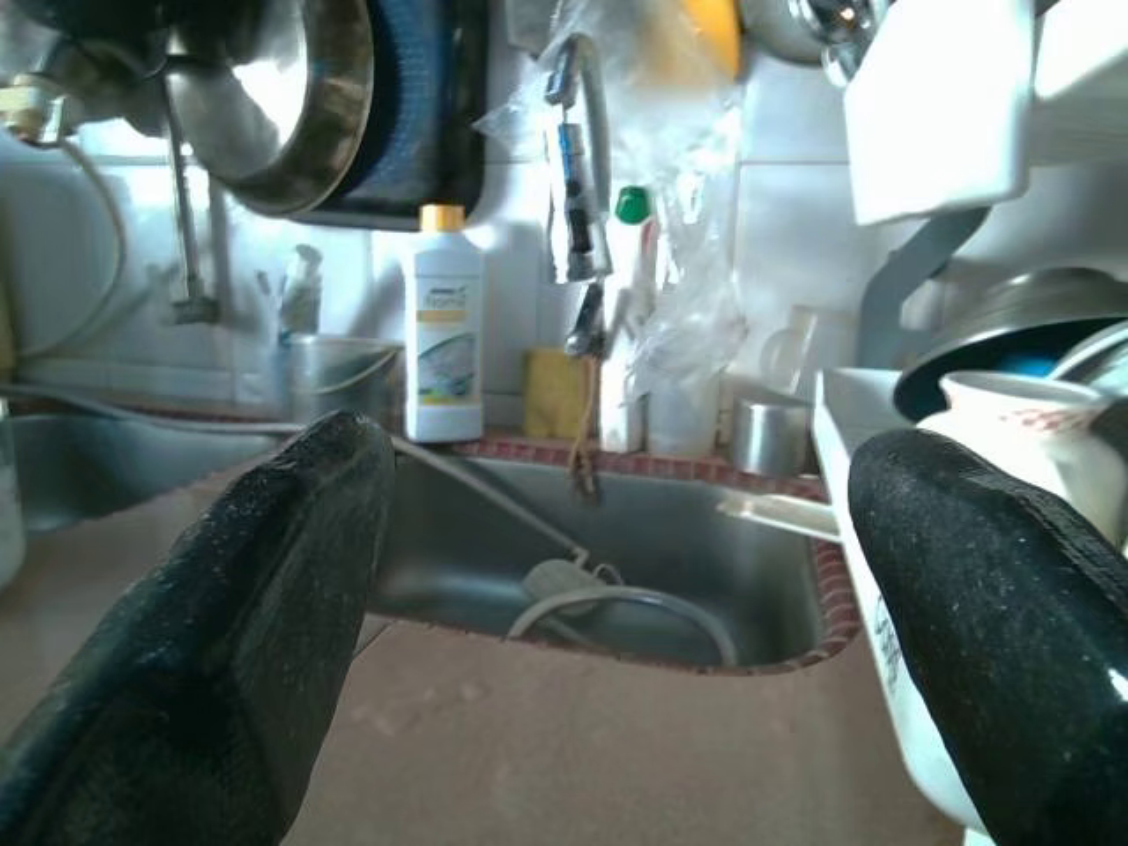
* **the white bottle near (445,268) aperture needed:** 2.8in
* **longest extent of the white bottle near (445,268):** 8.8in
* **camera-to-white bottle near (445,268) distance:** 25.9in
